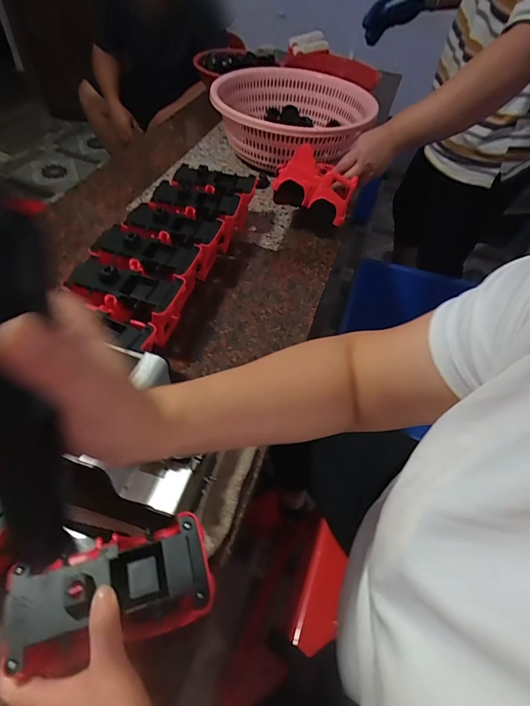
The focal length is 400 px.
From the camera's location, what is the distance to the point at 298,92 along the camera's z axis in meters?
1.06

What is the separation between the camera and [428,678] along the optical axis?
0.631 feet

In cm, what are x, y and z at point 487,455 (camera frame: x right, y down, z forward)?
(11.8, 5.4, 21.0)

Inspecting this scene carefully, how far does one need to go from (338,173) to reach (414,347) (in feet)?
1.82

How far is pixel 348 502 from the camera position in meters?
0.57

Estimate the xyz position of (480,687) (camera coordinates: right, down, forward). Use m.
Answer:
(0.094, 0.146, 0.172)

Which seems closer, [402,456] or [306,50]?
[402,456]

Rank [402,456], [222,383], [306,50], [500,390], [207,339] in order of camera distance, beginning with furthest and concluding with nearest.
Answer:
[306,50], [207,339], [402,456], [222,383], [500,390]

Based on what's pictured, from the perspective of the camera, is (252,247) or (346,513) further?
(252,247)

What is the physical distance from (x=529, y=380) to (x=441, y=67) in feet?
3.19

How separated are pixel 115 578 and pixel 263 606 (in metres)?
0.76

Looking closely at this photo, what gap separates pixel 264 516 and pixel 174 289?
69.5cm

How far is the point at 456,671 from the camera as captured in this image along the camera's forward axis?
18.2 centimetres

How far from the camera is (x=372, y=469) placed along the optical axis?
55.5cm

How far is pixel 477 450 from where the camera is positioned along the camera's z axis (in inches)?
8.51

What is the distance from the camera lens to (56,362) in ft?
0.49

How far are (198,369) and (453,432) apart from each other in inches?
15.78

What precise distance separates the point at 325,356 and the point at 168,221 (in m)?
0.44

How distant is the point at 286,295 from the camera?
0.69 metres

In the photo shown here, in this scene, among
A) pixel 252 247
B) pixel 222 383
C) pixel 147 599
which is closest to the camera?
pixel 222 383

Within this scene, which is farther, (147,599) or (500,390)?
(147,599)

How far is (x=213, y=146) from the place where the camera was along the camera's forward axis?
1.04m

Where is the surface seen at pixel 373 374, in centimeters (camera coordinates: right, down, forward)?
(8.4, 1.7, 30.7)
